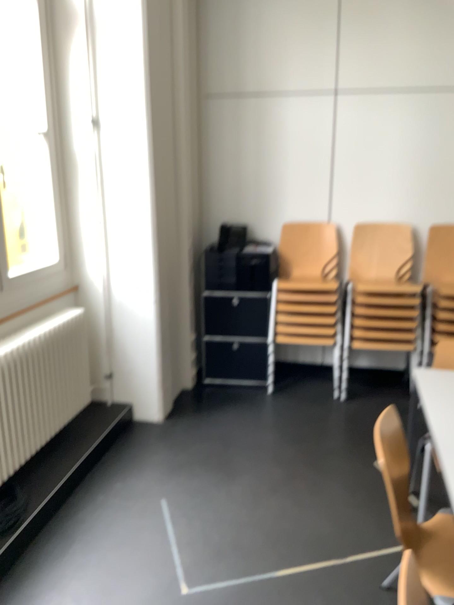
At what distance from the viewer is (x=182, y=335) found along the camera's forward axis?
360cm

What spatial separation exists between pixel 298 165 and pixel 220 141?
63 centimetres

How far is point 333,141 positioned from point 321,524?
2.62 meters

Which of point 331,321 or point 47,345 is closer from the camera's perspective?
point 47,345

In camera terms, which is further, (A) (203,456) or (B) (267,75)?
(B) (267,75)

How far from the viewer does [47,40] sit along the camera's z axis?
273 centimetres

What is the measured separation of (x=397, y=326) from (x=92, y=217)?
2195mm

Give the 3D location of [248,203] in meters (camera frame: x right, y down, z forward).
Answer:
(0.17, -0.73, 4.00)

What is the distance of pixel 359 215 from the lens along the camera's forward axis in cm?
384

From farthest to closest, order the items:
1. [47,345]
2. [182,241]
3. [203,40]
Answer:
1. [203,40]
2. [182,241]
3. [47,345]

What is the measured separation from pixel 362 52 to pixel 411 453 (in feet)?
8.91

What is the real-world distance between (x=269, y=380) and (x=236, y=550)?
1.68 meters

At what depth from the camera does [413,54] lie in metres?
3.50

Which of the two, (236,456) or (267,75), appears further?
(267,75)

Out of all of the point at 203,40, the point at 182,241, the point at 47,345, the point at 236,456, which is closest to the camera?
the point at 47,345

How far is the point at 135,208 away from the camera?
3039 mm

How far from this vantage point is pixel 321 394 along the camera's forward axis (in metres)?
3.62

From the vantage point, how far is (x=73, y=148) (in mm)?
2971

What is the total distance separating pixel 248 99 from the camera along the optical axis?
3.80 meters

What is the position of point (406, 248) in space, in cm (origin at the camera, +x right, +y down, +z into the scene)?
(132, -35, 373)

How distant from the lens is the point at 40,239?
305 centimetres

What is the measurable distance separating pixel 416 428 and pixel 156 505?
1.30 m

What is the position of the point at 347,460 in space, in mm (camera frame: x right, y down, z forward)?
(672, 912, 2820)
